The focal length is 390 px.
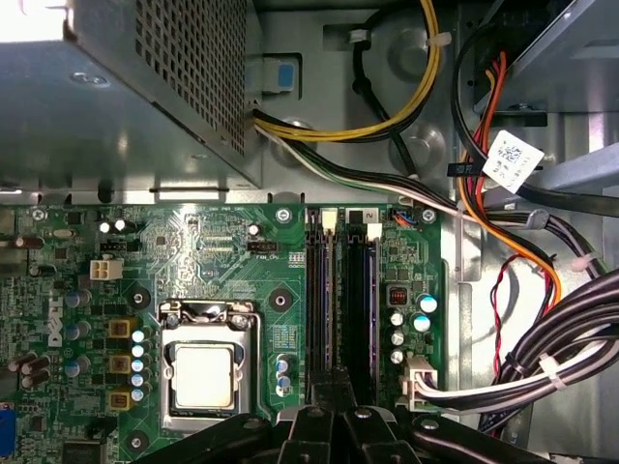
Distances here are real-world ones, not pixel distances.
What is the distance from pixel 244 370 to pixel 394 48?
0.184 meters

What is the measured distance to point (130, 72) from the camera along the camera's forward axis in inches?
2.87

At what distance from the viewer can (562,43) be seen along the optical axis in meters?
0.127

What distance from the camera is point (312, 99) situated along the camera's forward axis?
0.677ft

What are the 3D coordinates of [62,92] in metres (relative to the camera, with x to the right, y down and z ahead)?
(-0.049, -0.029, 0.075)

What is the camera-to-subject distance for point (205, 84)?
4.63 inches

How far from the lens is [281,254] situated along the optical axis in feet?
0.641

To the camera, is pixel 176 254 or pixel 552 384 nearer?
pixel 552 384

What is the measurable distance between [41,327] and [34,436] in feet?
0.188

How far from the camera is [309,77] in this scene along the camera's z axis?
0.207m

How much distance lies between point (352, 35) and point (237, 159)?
0.340 feet

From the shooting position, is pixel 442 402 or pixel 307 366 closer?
pixel 442 402

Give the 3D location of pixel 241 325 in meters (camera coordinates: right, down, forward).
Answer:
(-0.033, 0.045, 0.193)

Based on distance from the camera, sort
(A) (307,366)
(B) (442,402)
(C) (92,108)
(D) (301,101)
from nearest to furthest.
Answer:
(C) (92,108)
(B) (442,402)
(A) (307,366)
(D) (301,101)

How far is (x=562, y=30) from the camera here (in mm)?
120

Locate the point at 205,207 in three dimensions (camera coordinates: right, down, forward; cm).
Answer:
(-5.3, -1.5, 20.0)

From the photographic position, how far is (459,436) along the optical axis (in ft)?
0.307

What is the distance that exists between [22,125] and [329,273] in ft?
0.425

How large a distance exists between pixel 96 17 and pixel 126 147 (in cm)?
6.2

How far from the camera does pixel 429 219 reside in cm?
18.9

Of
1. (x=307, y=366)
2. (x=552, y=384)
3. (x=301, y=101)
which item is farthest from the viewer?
(x=301, y=101)

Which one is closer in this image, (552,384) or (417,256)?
(552,384)

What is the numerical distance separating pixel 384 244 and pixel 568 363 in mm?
91
